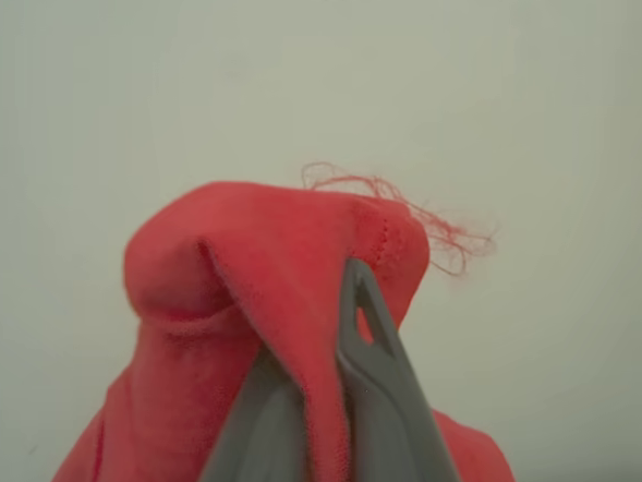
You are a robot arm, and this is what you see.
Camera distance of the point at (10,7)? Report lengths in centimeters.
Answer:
36.9
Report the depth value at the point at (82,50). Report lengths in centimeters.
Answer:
38.3
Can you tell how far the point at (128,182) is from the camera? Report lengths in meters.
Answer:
0.411
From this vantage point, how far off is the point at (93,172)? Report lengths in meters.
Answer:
0.403
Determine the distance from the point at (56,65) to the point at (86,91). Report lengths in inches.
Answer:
1.0
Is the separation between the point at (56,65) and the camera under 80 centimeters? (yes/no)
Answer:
Yes.
